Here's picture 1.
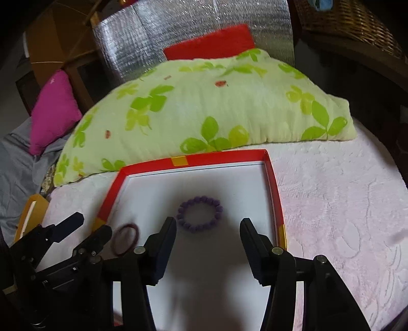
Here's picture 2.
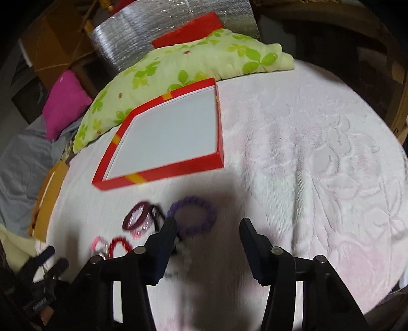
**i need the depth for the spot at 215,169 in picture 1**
About 9.6 inches from the camera.

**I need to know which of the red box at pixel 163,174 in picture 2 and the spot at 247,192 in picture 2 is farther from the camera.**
The red box at pixel 163,174 in picture 2 is more distant.

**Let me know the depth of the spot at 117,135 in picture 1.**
11.0 inches, roughly.

